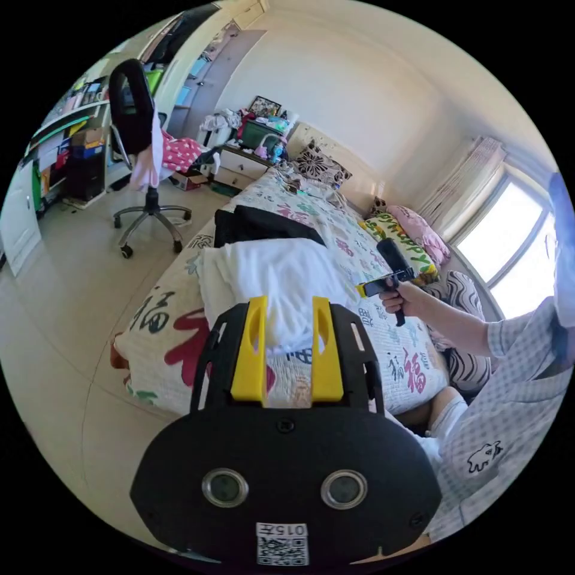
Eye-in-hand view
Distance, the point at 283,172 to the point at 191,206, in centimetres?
about 92 centimetres
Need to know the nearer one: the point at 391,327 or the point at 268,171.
the point at 391,327
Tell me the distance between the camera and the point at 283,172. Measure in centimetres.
about 137 centimetres
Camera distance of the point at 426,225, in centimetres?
about 137 centimetres
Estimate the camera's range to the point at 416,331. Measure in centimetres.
about 82 centimetres
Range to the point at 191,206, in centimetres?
about 125 centimetres
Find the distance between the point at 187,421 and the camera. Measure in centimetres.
about 4 centimetres
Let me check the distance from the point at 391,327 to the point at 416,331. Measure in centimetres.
about 31 centimetres
